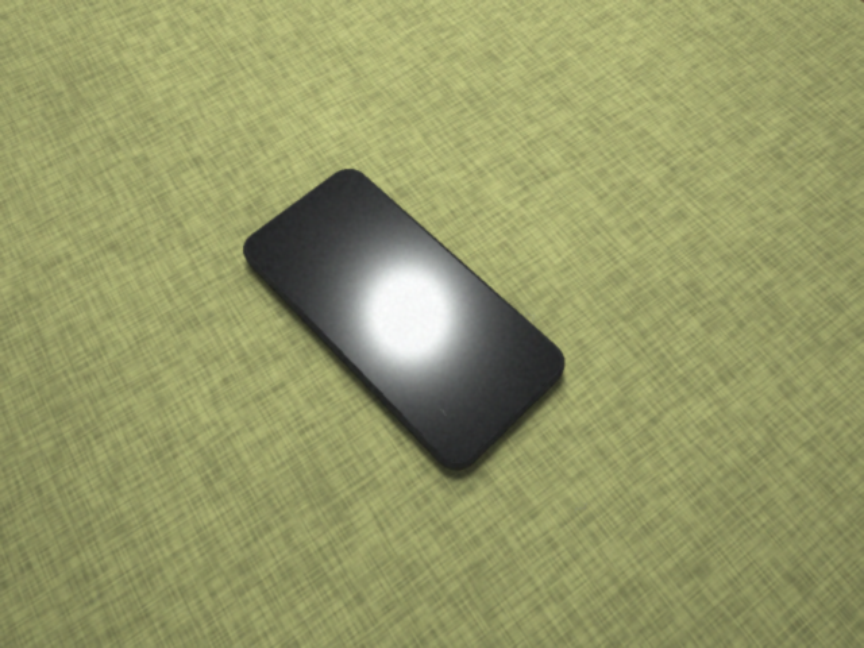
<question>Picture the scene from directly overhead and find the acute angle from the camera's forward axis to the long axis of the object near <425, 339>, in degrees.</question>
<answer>43</answer>
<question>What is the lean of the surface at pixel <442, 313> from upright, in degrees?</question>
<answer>90</answer>
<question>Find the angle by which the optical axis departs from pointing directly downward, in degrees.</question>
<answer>24</answer>
